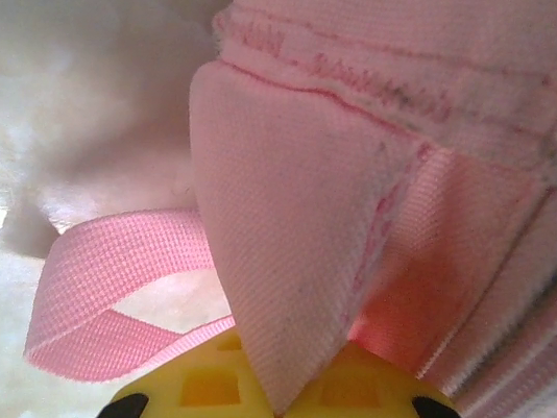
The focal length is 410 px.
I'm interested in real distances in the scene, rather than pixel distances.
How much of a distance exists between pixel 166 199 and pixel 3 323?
0.065 metres

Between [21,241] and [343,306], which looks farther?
[21,241]

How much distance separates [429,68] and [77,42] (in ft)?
0.269

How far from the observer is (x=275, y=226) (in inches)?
2.73

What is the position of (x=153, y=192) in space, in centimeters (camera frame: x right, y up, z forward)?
(-4.1, 0.5, 13.3)

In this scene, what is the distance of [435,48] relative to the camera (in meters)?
0.061

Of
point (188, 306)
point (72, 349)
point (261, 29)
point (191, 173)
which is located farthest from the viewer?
point (188, 306)

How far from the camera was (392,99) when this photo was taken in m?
0.064

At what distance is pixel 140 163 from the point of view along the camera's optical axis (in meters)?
0.125

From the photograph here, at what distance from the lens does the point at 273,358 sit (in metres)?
0.069

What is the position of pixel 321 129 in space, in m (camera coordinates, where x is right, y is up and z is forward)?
(0.007, 0.013, 0.066)

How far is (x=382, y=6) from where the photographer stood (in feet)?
0.213

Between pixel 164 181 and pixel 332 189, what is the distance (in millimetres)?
84

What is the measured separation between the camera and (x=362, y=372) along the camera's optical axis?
7.1 cm

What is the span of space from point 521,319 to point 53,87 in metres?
0.111

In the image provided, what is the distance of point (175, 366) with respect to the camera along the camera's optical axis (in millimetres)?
72

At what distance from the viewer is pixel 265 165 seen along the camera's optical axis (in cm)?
7.2

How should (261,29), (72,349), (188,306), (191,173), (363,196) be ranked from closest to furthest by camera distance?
1. (363,196)
2. (261,29)
3. (72,349)
4. (191,173)
5. (188,306)

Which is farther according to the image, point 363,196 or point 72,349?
point 72,349

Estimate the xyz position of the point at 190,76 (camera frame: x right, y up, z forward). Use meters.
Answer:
(-0.025, 0.038, 0.118)

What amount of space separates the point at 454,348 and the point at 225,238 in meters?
0.047
